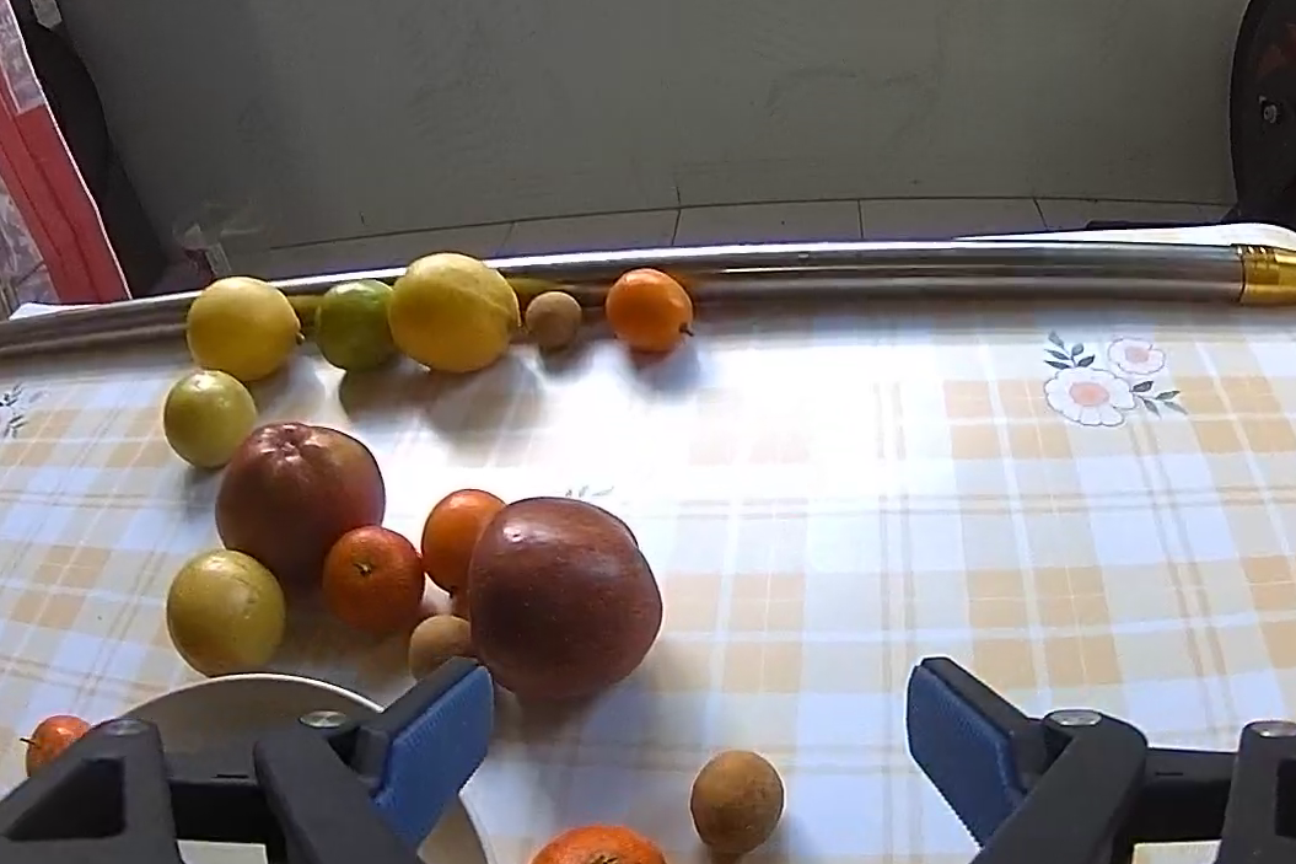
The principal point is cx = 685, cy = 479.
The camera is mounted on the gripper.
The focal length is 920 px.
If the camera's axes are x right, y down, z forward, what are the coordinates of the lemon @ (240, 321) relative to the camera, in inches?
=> [-9.2, -2.6, 16.9]
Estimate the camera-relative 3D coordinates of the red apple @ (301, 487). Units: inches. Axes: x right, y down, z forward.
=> [-5.7, 0.6, 12.4]
